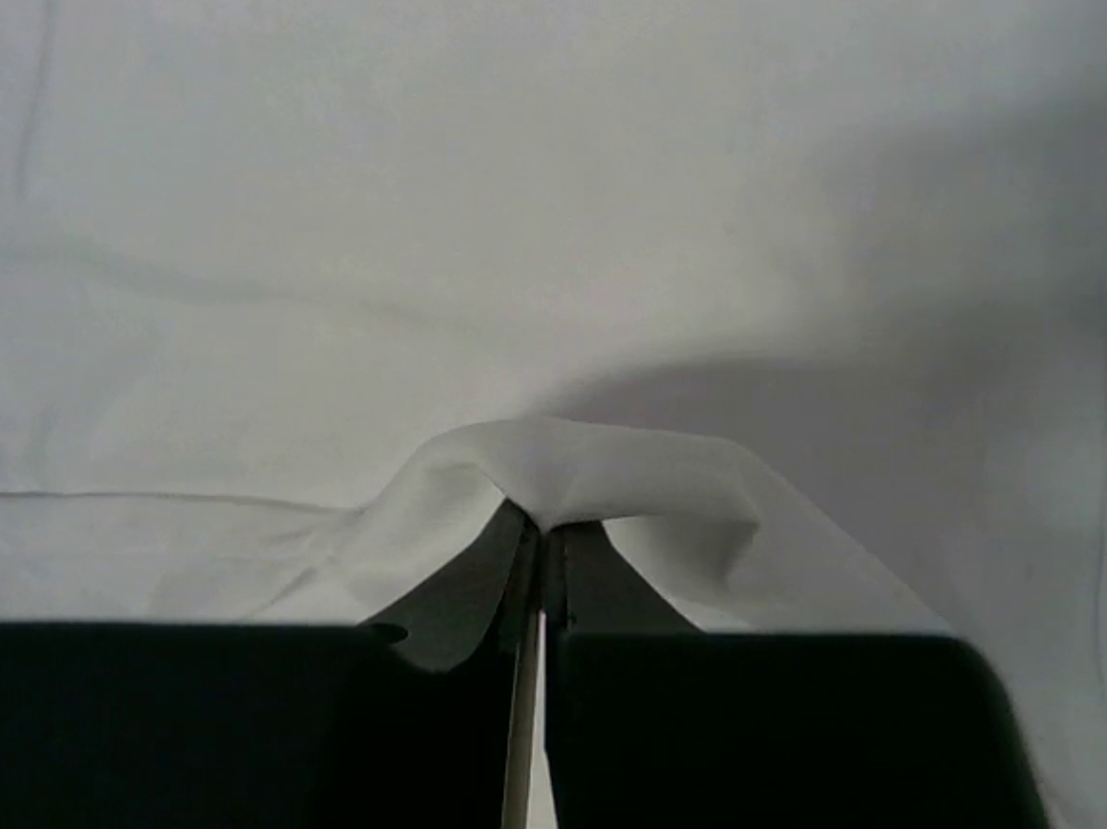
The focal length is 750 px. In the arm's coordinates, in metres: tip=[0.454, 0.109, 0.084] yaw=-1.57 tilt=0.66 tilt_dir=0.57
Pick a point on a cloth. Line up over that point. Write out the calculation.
Cloth: at (828, 207)
Spot straight below the gripper: (660, 392)
Error right in the image ≈ 0.040 m
Error up in the image ≈ 0.052 m
Image right, in the arm's axes = (cos(yaw), sin(yaw)) = (cos(-1.57), sin(-1.57)) = (0.001, -1.000)
Image up, in the arm's axes = (-sin(yaw), cos(yaw)) = (1.000, 0.001)
Move = error right × image right + error up × image up = 0.040 × (0.001, -1.000) + 0.052 × (1.000, 0.001) = (0.052, -0.040) m
New position = tip + move = (0.454, 0.109) + (0.052, -0.040) = (0.506, 0.069) m
Length of the move = √(0.052² + (-0.040)²) = 0.066 m
Lined up before the move (within 0.02 m)? 0.066 ≥ 0.02, so no
